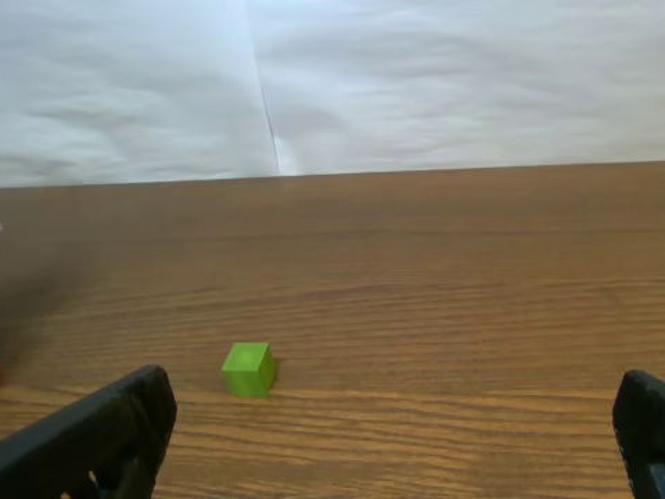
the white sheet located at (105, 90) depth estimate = 611 millimetres
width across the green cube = 35 millimetres
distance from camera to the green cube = 310 millimetres
